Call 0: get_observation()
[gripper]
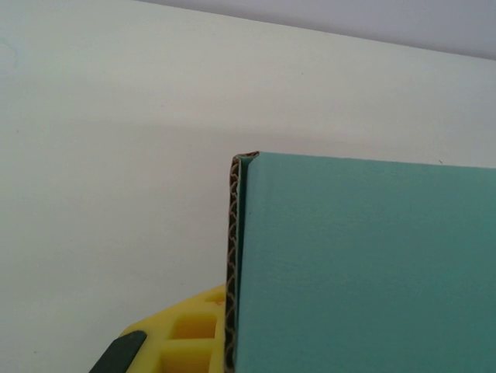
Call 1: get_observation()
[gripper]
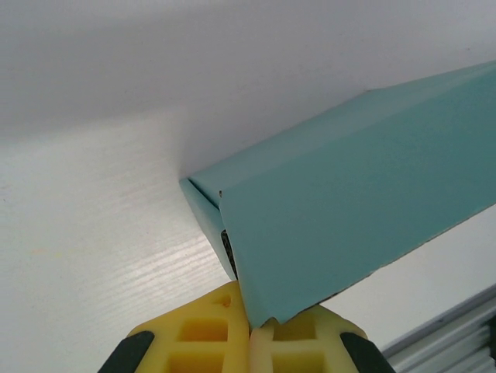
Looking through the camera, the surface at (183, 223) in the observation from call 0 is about 268 millimetres away.
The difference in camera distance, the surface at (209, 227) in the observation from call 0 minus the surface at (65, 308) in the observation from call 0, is 55 millimetres.
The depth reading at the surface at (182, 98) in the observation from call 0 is 341 millimetres.
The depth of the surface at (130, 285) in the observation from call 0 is 233 millimetres.
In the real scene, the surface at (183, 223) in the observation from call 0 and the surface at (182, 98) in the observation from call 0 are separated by 151 millimetres, point to point.
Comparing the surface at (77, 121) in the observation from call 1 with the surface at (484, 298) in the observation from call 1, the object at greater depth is the surface at (484, 298) in the observation from call 1.
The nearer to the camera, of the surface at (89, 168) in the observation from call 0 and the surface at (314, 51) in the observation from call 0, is the surface at (89, 168) in the observation from call 0.
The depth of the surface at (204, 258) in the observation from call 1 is 199 millimetres.
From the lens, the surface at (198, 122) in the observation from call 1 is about 179 millimetres away.
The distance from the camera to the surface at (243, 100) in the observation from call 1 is 185 millimetres.
